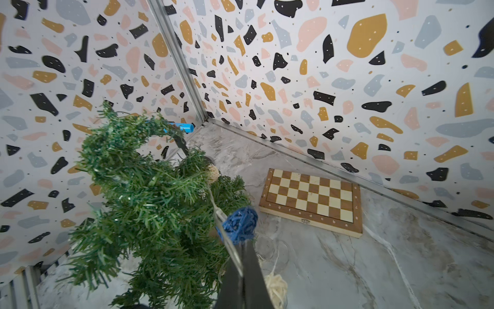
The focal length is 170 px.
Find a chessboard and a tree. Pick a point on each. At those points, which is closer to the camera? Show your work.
Chessboard: at (319, 202), depth ≈ 43.9 cm
Tree: at (155, 222), depth ≈ 18.5 cm
Compare the depths: 18.5 < 43.9
Closer to the camera: tree
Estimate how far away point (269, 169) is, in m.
0.528
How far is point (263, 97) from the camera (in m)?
0.548
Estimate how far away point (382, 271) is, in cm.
35.8
